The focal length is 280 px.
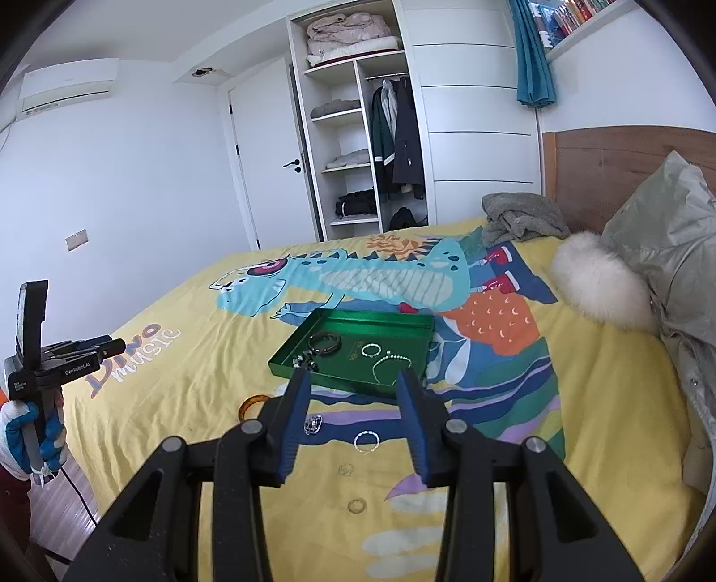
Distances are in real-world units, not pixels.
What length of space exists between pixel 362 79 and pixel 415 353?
5.758 feet

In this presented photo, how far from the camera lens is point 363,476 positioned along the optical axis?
32.4 centimetres

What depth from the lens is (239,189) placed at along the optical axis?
2.440m

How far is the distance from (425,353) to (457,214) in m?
1.292

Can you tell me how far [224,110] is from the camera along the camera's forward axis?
2.020 metres

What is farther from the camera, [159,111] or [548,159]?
[159,111]

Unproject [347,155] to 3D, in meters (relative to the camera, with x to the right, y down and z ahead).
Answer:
(-0.048, -1.071, 1.822)

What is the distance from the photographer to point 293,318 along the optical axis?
72.4 cm

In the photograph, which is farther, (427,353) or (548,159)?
(548,159)

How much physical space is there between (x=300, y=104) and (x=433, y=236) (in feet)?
3.993

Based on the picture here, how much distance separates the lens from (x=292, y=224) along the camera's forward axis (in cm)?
235.1

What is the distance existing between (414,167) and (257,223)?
5.719 feet

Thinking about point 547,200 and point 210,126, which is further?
point 210,126

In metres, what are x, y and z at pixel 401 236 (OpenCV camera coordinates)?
(0.220, -0.308, 1.262)

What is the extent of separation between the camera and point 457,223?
1.260m

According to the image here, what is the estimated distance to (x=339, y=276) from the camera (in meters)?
0.911

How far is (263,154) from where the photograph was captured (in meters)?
2.115

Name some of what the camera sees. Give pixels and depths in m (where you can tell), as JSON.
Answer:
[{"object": "amber bangle", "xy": [252, 403]}, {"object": "green tray", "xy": [286, 364]}, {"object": "silver beaded bracelet", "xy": [365, 441]}, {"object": "bedspread", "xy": [187, 390], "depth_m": 0.519}]
